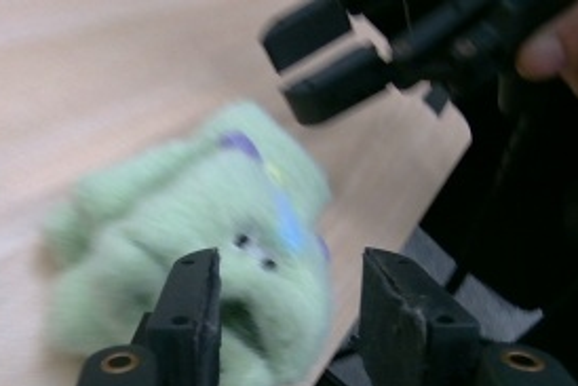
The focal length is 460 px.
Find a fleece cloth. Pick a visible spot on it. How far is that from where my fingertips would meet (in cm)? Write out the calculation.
Where the fingertips would meet: at (294, 283), depth ≈ 11.4 cm
Fleece cloth: at (226, 190), depth ≈ 13.6 cm
Forward = object depth − fingertip depth = 13.6 − 11.4 = 2.2 cm
Right of the fingertips ≈ -1.8 cm
Down from the fingertips ≈ -2.6 cm
Total distance = √(forward² + right² + down²) = √(2.2² + (-1.8)² + (-2.6)²) = 3.9 cm
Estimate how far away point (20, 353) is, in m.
0.14
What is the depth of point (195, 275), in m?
0.09
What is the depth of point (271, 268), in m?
0.14
